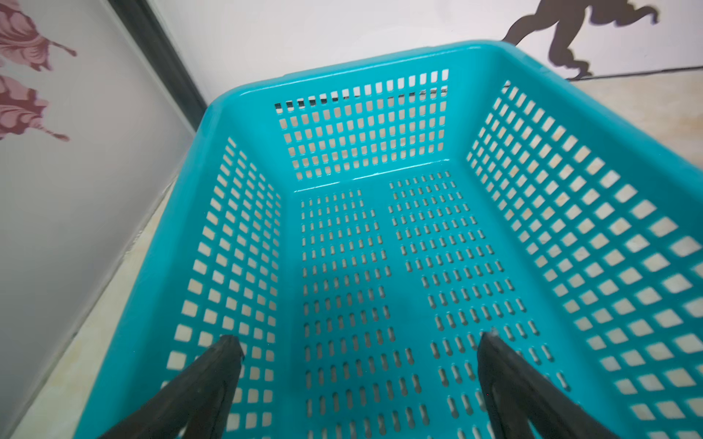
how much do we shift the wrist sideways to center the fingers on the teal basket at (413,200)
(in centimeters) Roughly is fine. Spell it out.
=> six centimetres to the right
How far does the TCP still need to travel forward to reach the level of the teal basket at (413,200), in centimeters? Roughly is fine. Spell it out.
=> sixteen centimetres
